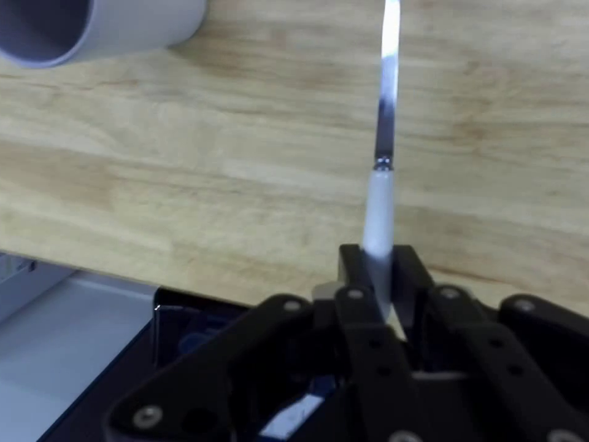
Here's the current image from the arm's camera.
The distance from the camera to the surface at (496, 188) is thirty-one centimetres.
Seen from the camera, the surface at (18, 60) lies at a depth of twenty-one centimetres.
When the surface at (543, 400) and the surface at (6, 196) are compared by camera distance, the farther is the surface at (6, 196).
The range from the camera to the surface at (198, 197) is thirty-seven centimetres.
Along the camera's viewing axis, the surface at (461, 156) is thirty centimetres out.
